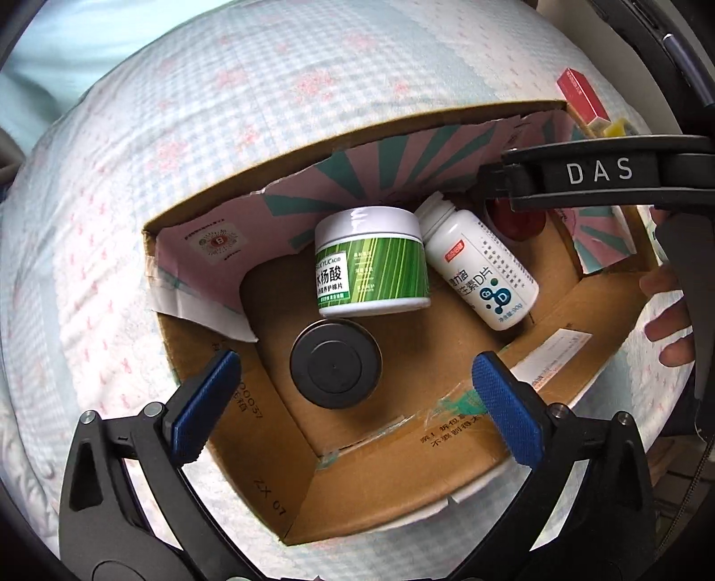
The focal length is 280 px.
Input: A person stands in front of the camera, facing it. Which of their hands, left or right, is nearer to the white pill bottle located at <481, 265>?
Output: left
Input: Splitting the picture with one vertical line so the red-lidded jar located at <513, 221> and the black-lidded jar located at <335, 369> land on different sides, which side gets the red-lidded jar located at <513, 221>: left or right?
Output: right
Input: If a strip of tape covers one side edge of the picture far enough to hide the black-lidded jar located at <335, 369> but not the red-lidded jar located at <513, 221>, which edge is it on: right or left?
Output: left
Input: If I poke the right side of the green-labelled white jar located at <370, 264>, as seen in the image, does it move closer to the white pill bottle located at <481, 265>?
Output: no
